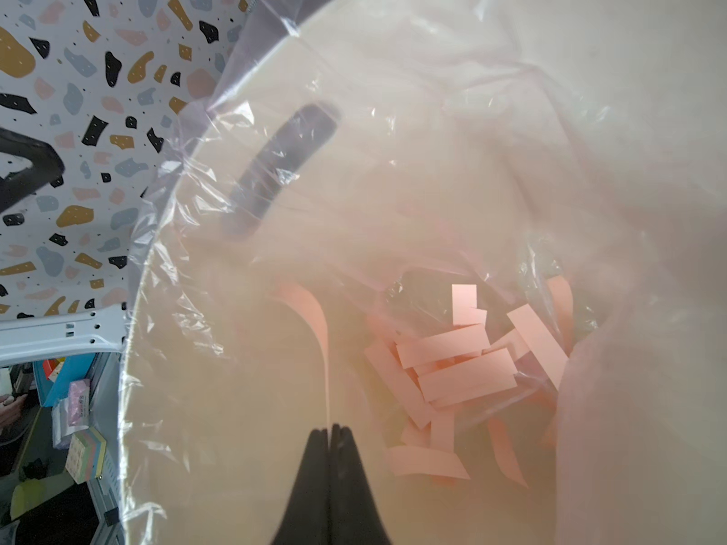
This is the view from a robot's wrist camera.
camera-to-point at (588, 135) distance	131 mm.
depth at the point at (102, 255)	609 mm.
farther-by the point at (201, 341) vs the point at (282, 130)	23 mm.
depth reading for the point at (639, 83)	103 mm.
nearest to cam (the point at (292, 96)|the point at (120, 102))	The point at (292, 96).
